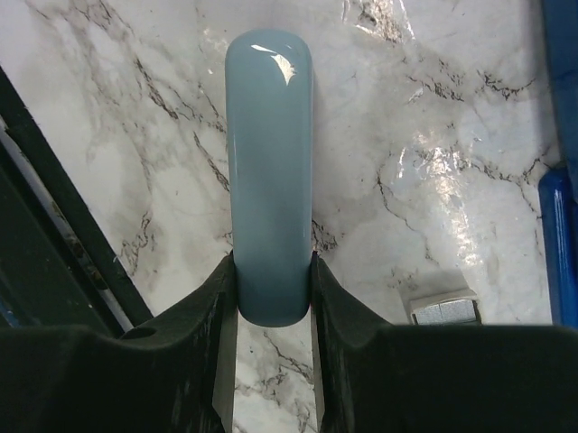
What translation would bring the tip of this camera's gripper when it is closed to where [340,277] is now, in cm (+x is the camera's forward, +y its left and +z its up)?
(3.1, -3.1, -1.0)

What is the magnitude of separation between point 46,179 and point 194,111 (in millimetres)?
96

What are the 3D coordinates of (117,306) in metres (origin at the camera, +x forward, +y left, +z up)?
(0.214, 0.106, -0.053)

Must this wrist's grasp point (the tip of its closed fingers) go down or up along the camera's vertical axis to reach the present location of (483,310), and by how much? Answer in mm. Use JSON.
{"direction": "down", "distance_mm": 26}

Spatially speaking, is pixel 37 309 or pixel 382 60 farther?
pixel 37 309

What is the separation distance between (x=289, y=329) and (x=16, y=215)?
165 mm

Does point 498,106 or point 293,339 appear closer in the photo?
point 498,106

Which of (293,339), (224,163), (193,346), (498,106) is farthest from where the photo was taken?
(293,339)

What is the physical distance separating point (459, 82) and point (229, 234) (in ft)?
0.407

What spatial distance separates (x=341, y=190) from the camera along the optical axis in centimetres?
16.4

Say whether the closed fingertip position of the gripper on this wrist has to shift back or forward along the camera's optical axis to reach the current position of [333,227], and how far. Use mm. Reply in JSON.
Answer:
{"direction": "forward", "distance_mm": 22}

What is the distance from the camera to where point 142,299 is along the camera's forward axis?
8.18 inches

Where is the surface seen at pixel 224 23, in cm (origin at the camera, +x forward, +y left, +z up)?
(14.7, 2.8, 8.2)

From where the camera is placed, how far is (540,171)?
14.7 cm

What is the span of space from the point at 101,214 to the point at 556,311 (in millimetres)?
232

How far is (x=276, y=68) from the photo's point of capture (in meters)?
0.106

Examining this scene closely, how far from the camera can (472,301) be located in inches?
6.52

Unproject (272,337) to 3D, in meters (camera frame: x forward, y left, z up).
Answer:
(0.200, 0.011, -0.067)

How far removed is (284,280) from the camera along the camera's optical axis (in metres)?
0.126

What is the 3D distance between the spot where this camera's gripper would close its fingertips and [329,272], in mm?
33

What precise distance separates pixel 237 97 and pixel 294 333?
0.442 feet

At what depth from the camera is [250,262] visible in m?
0.124

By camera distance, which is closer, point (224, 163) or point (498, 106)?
point (498, 106)

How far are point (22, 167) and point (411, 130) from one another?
20.0 centimetres

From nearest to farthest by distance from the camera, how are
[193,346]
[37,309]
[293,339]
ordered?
[193,346]
[293,339]
[37,309]

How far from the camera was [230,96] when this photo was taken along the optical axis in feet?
0.360

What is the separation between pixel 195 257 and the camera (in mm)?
190
